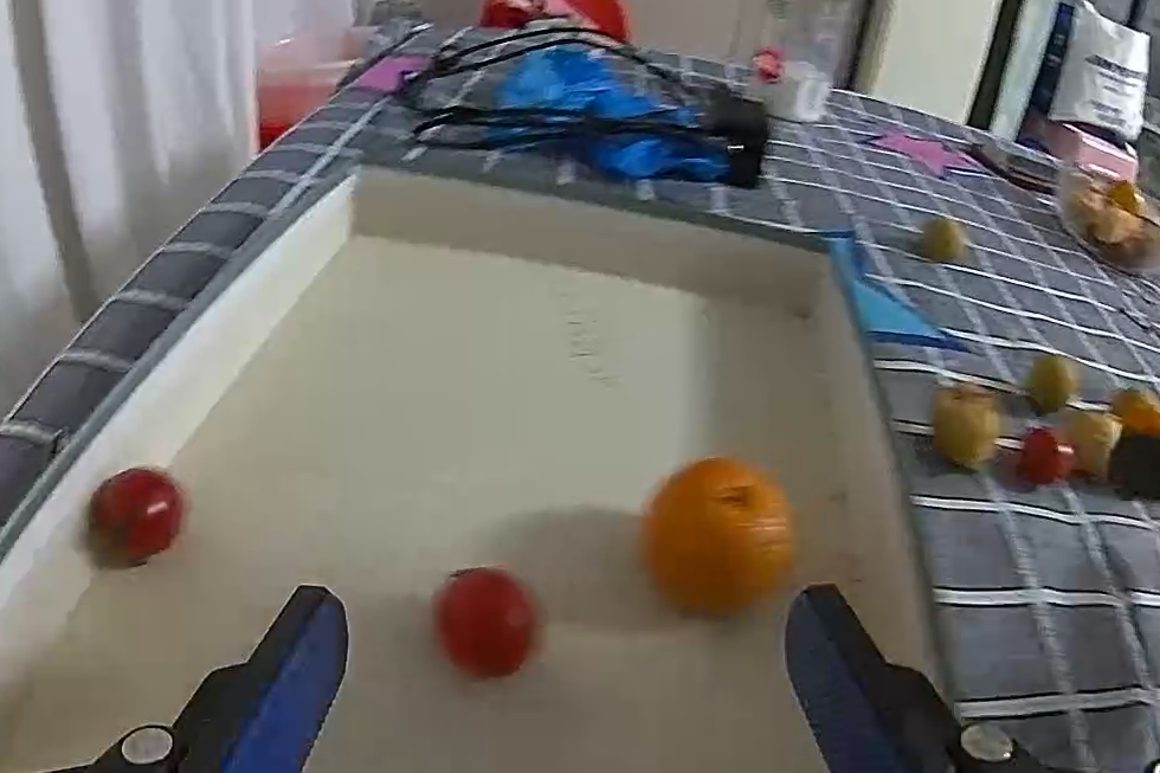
Query: If the arms must not cross, with one working from the image's left and the other from its right, which object goes to the left arm, the cherry tomato @ 479,613 or the orange @ 716,528?
Result: The cherry tomato.
Query: Which of the orange @ 716,528 or the cherry tomato @ 479,613 would a right-to-left scan of the image pass over second?
Result: The cherry tomato.
